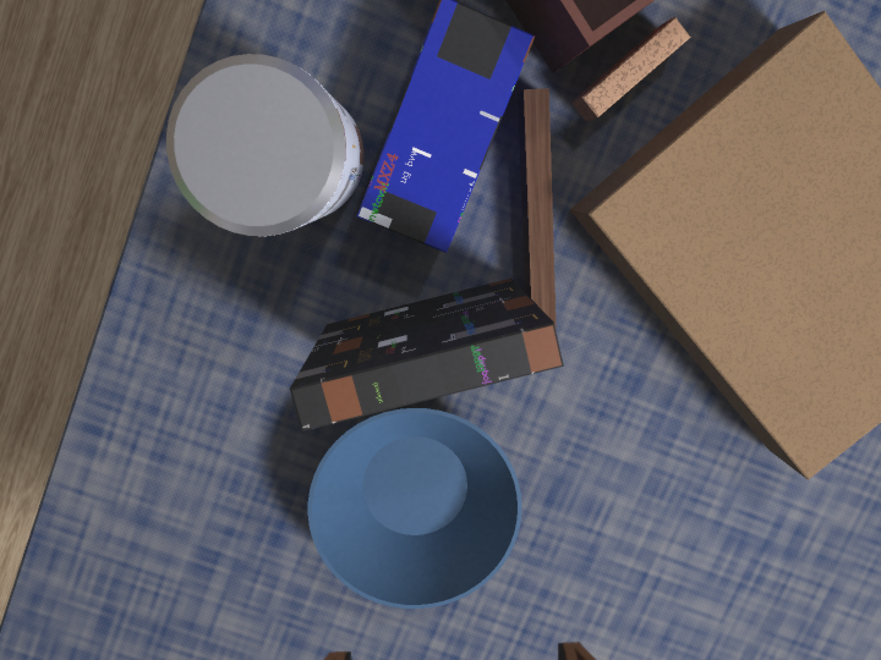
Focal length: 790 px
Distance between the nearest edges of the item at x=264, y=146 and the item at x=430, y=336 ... 5.6 centimetres
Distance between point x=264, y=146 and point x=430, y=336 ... 9.9 centimetres
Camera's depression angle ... 79°
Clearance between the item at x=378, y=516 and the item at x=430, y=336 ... 2.8 centimetres
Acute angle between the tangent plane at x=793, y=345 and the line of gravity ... 90°
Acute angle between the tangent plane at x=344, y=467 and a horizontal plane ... 53°
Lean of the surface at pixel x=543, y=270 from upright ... 90°
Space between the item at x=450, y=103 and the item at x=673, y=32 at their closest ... 3.3 centimetres
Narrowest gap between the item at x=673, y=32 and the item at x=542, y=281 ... 1.5 centimetres
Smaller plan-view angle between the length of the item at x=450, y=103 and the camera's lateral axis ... 68°
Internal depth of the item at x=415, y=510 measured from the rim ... 3.3 centimetres
